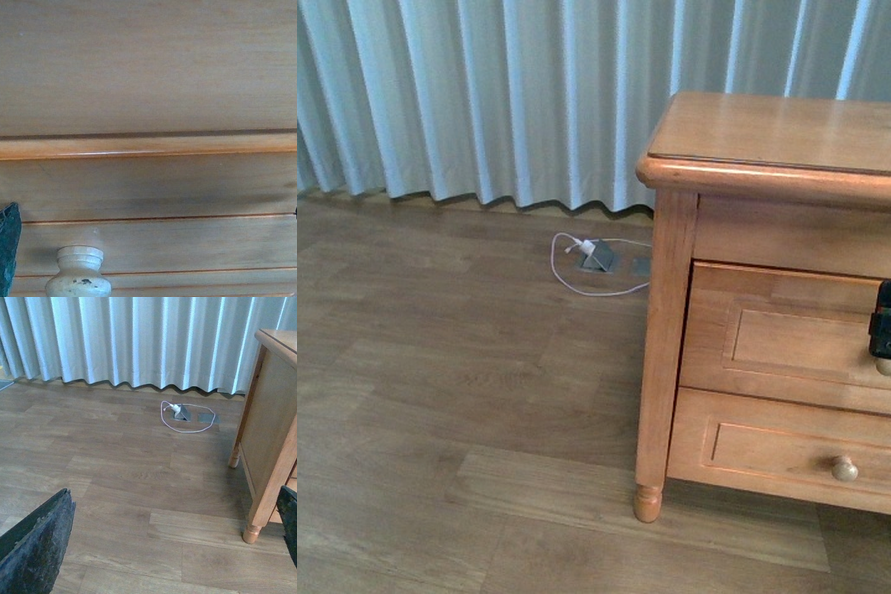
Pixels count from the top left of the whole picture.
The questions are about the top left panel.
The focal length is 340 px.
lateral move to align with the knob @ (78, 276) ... Left 2.5 cm
